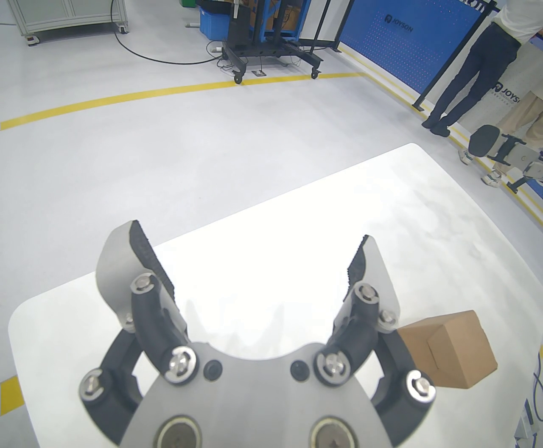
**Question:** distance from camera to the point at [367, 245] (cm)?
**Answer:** It's about 11 cm away.

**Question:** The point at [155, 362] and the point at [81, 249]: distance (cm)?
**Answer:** Close to 107 cm.

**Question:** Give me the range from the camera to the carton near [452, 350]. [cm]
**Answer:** 24 cm.

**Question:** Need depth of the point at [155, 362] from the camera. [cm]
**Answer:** Approximately 6 cm.

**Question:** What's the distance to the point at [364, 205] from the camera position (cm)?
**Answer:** Maybe 44 cm.

